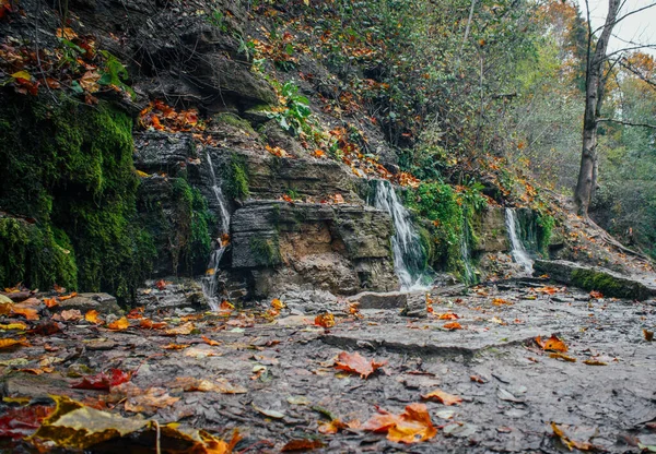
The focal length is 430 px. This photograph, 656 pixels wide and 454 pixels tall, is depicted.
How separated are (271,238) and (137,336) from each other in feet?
9.32

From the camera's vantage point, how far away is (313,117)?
31.3 ft

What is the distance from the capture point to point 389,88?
39.8 ft

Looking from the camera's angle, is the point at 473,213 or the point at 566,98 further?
the point at 566,98

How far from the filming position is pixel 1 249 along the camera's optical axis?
351 cm

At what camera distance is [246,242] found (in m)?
5.64

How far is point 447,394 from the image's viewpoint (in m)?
2.05

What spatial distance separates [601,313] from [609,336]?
1.91 meters

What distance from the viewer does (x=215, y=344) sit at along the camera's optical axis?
117 inches

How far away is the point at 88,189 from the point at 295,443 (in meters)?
4.01

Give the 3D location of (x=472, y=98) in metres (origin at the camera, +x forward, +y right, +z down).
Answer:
(13.04, 4.44, -3.94)

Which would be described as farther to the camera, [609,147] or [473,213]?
[609,147]

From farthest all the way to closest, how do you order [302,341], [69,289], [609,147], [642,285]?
[609,147] > [642,285] > [69,289] > [302,341]

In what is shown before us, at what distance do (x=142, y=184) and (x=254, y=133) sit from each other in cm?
250

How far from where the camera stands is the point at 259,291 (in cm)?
557

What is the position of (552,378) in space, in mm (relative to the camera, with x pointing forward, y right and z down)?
(2377, 1256, 847)

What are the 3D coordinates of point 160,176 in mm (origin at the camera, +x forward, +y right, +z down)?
(5328, -2104, -637)

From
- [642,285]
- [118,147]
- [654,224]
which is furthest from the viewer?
[654,224]

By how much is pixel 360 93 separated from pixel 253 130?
18.4 feet

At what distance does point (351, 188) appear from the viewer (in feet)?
25.1

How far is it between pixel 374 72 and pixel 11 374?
1282 cm

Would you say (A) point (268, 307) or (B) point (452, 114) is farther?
(B) point (452, 114)

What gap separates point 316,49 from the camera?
12172 mm
